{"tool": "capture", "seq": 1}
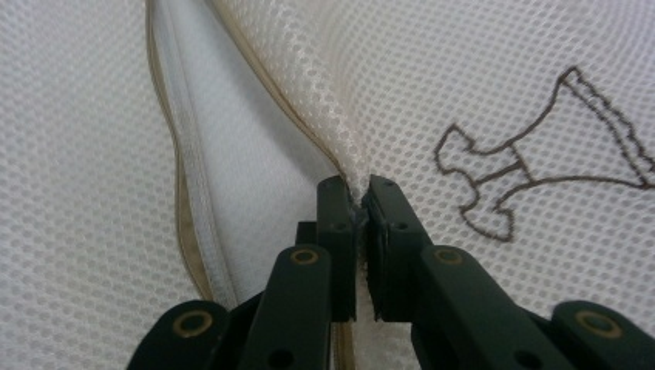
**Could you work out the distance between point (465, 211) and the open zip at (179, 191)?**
10.5 centimetres

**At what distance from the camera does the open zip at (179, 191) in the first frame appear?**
12.3 centimetres

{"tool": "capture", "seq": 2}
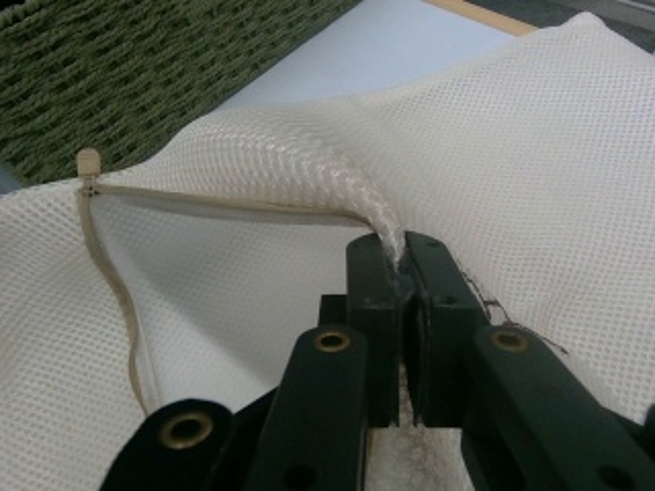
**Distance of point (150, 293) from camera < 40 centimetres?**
yes

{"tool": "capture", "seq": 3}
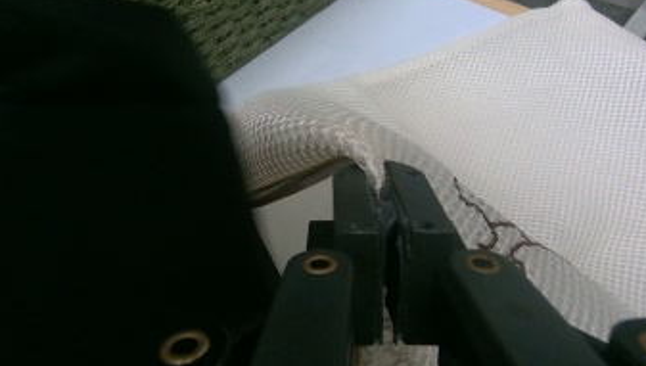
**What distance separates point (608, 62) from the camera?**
29.3 centimetres

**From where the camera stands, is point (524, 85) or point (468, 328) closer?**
point (468, 328)

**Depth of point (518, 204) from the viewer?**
25.3 centimetres

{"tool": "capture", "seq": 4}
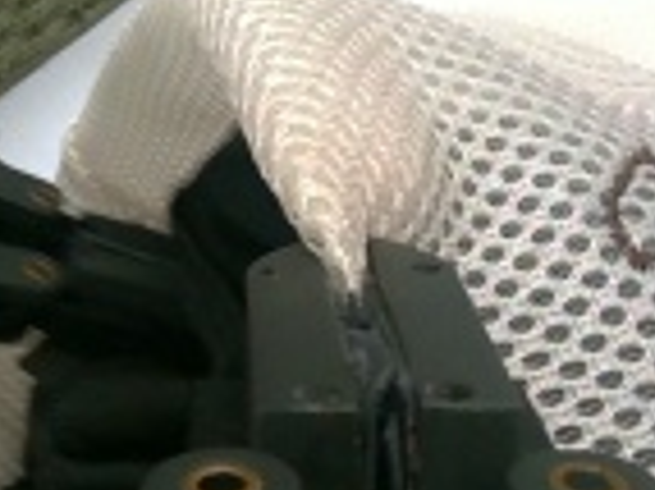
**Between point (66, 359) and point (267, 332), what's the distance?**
11.0 centimetres

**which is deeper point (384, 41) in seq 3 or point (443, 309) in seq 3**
point (384, 41) in seq 3

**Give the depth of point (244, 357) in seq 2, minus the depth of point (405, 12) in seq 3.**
-12.6 centimetres

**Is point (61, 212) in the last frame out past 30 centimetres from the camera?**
no

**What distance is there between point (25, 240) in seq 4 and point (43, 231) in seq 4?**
0.4 centimetres

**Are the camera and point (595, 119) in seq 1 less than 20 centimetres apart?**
yes

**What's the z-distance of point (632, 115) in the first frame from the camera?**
12.7 centimetres

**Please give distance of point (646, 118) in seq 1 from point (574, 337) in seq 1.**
12.1 centimetres

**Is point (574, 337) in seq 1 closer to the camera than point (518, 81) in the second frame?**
yes

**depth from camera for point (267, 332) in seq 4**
9.0 centimetres

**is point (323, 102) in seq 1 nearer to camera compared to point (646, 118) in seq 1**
yes

